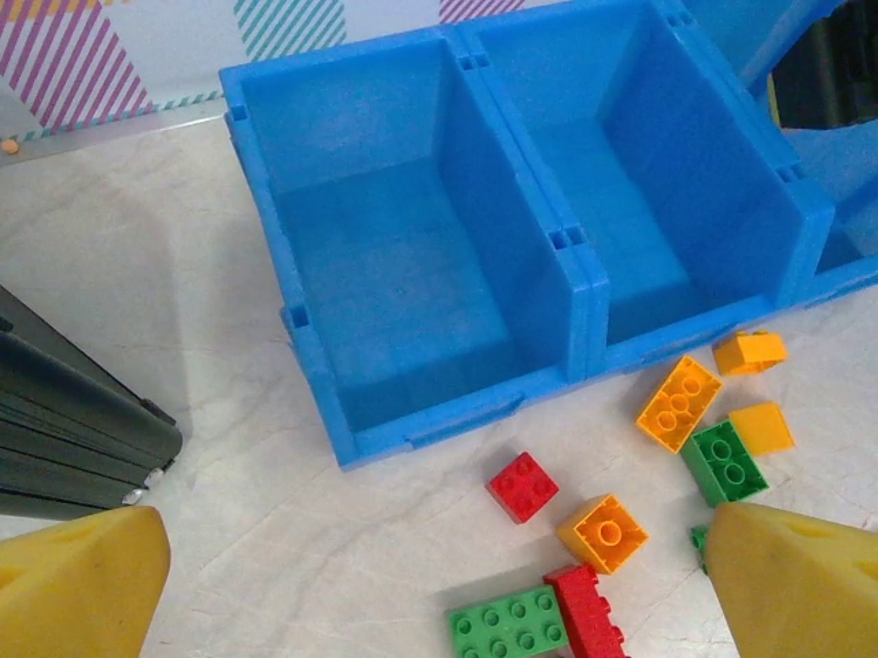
Input: Determine the physical width of the red lego at (523, 487).
1: 1.7 centimeters 2: 3.3 centimeters
Output: 2
Input: What is the depth value of the red lego at (523, 487)?
1: 62.8 centimeters 2: 119.1 centimeters 3: 17.5 centimeters 4: 33.1 centimeters
Output: 4
